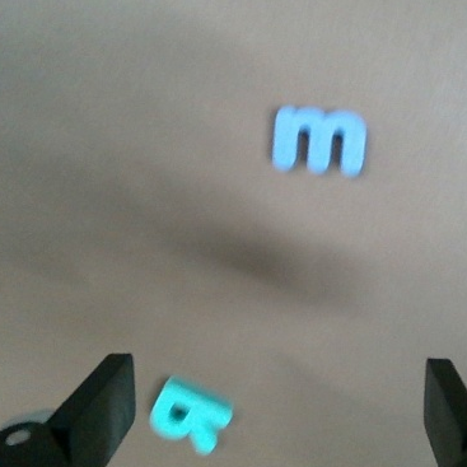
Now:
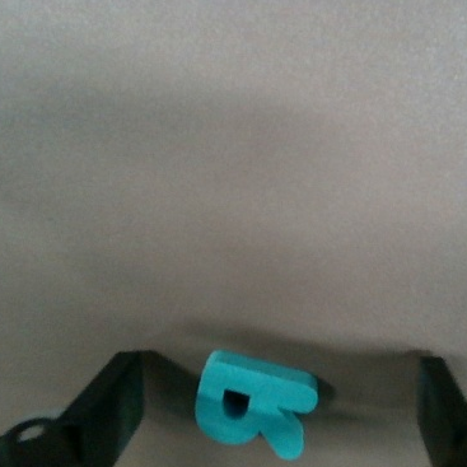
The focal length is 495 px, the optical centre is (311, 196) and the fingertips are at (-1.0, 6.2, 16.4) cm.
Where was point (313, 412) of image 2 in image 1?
[226, 427]
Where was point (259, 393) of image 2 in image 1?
[195, 410]
